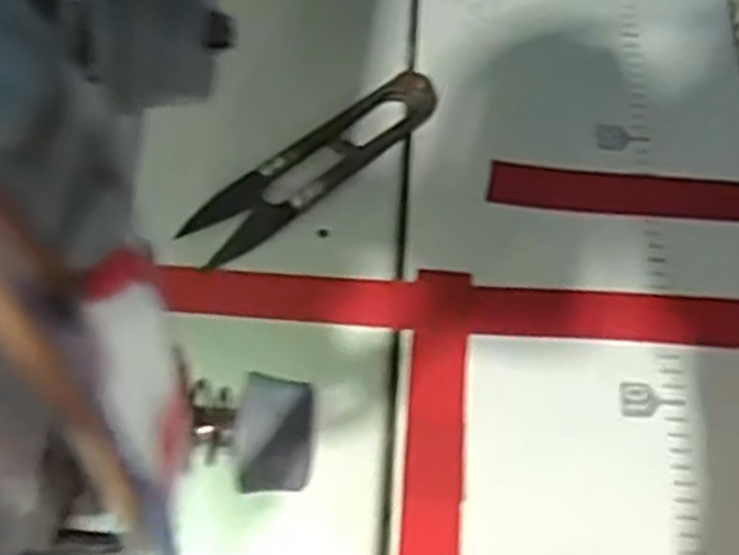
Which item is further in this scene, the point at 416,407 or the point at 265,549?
the point at 416,407

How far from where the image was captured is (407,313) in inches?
11.27

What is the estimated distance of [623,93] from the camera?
1.099ft

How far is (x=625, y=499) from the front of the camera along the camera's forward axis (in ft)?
0.865

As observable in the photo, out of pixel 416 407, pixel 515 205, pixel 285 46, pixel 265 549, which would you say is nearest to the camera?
pixel 265 549

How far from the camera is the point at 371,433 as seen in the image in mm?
268

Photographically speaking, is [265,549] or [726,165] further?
[726,165]

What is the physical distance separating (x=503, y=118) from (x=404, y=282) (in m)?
0.075

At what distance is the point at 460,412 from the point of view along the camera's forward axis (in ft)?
0.897

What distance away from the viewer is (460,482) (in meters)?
0.263

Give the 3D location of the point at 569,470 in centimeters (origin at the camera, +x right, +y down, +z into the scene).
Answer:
(5.7, 5.5, 26.7)

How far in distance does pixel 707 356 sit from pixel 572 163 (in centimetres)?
7.9

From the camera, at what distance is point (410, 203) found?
0.310 metres

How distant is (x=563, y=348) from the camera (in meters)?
0.284

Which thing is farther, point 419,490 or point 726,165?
point 726,165

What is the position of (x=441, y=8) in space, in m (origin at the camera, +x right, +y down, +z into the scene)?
(0.027, -0.102, 0.354)

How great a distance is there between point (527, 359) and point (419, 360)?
3.3cm

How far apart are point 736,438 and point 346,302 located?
122 millimetres

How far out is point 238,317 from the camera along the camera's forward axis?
0.926 feet

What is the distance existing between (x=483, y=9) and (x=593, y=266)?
0.382ft

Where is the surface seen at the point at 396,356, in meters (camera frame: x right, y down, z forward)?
(0.008, 0.024, 0.281)

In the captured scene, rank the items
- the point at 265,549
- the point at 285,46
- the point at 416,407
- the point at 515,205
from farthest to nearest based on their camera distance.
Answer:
the point at 285,46, the point at 515,205, the point at 416,407, the point at 265,549
